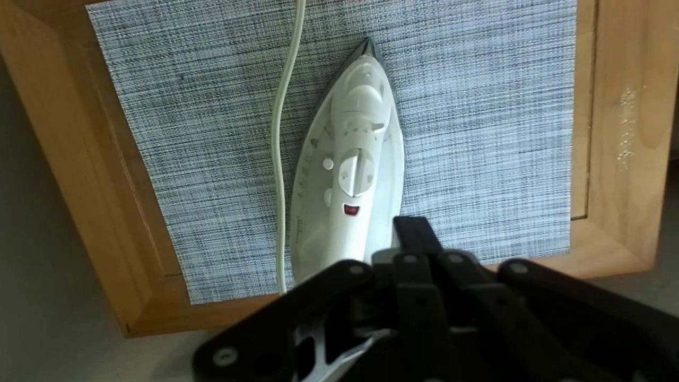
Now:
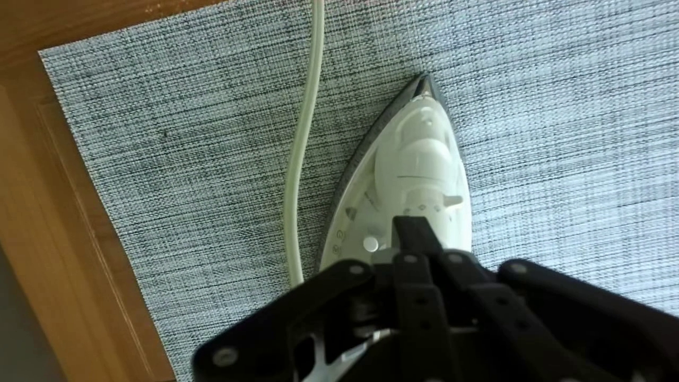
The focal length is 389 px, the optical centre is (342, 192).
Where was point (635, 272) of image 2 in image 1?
[530, 203]
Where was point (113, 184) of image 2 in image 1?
[140, 115]
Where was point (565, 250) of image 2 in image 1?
[479, 184]
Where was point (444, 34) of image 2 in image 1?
[397, 13]
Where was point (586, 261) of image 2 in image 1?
[495, 193]
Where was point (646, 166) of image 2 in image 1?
[540, 123]
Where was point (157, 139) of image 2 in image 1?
[175, 81]
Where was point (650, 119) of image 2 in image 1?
[544, 88]
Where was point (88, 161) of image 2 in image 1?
[120, 95]
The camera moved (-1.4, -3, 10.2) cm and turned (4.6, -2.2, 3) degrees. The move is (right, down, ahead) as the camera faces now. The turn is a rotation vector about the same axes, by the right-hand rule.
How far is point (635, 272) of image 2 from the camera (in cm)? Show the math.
Same point in image 1: (530, 203)
Lens distortion: small
Without the rotation = (530, 203) rotated by (-4.6, 2.2, -3) degrees = (551, 224)
Shift in x = 551 − 635 = -84 px
Pixels from centre = 551 − 342 = 209 px
Depth = (focal length × move right − pixels from centre × move ahead) / shift = (389 × (-1.4) − 209 × 10.2) / (-84) = (-544.6 − 2131.8) / (-84) = -2676.4 / (-84) = 31.9 cm
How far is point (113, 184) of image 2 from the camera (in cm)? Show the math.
Same point in image 1: (140, 115)
Lens distortion: small
Without the rotation = (140, 115) rotated by (-4.6, 2.2, -3) degrees = (158, 158)
Shift in x = 158 − 113 = 45 px
Pixels from centre = 158 − 342 = -184 px
Depth = (focal length × move right − pixels from centre × move ahead) / shift = (389 × (-1.4) − (-184) × 10.2) / 45 = (-544.6 − (-1876.8)) / 45 = 1332.2 / 45 = 29.6 cm
